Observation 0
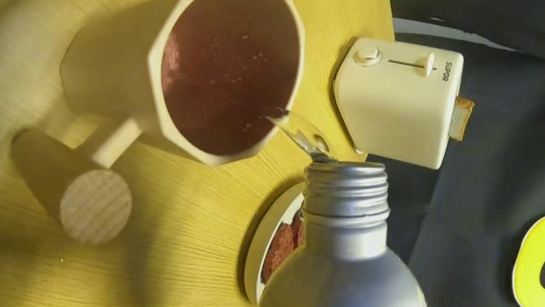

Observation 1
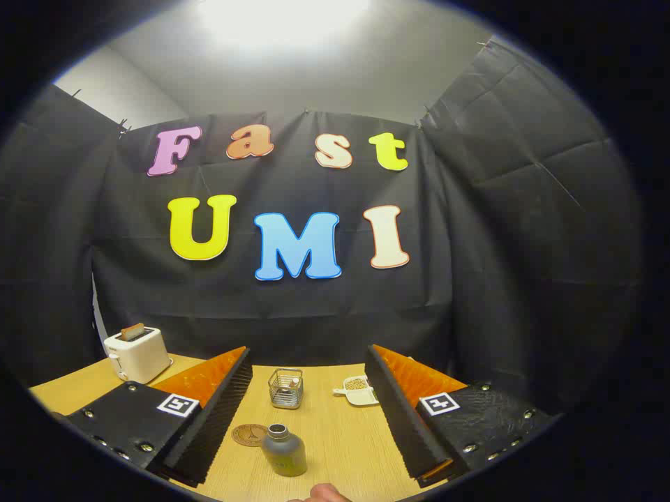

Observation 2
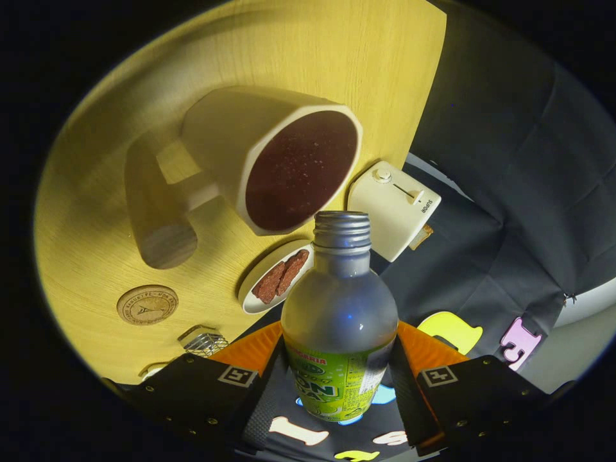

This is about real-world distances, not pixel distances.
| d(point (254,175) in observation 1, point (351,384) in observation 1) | 91.5 centimetres |
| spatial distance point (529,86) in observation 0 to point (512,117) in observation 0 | 14.6 centimetres |
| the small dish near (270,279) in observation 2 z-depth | 33.5 centimetres |
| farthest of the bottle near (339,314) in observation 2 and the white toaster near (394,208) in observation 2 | the white toaster |
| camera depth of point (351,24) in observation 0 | 38.6 centimetres |
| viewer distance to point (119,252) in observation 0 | 18.9 centimetres |
